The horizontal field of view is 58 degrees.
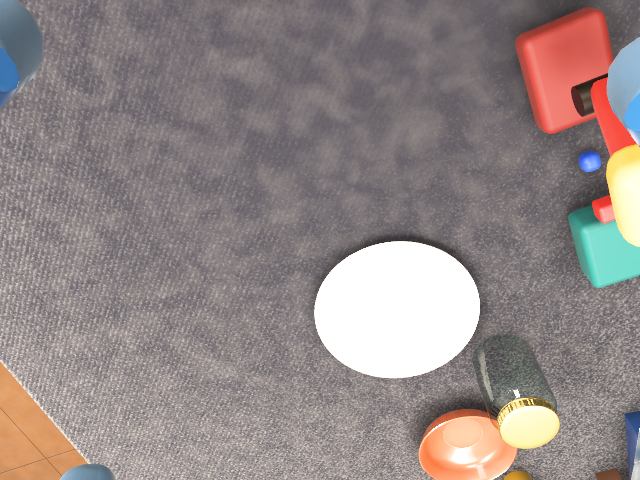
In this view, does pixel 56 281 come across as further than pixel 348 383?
No

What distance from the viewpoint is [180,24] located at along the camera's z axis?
73.5 cm

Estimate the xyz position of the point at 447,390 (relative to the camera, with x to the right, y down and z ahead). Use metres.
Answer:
(0.222, 0.262, 1.007)

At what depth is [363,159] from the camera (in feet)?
2.670

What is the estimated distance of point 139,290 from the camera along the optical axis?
3.030 ft

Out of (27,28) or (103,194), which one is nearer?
(27,28)

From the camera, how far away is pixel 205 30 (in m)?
0.738

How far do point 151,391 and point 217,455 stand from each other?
18.8cm

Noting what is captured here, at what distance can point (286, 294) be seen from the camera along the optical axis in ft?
3.023

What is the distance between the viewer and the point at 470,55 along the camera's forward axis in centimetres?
74.5

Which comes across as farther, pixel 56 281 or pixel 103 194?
pixel 56 281

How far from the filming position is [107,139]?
2.649 ft

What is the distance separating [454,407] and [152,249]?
58.7 centimetres

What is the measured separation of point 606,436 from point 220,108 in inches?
34.94

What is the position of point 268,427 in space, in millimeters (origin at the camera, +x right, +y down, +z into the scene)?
(-94, 343, 1057)

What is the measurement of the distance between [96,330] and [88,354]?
56 millimetres

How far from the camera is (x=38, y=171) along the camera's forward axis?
832mm

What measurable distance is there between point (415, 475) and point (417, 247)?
50.8cm

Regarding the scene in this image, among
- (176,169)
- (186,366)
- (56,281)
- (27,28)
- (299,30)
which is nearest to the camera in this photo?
(27,28)

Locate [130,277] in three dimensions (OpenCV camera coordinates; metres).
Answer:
(-0.299, 0.059, 0.912)

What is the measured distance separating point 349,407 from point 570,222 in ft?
1.604

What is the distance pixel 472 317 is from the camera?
91.4 cm

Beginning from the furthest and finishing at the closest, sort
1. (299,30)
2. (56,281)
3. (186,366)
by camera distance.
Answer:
1. (186,366)
2. (56,281)
3. (299,30)
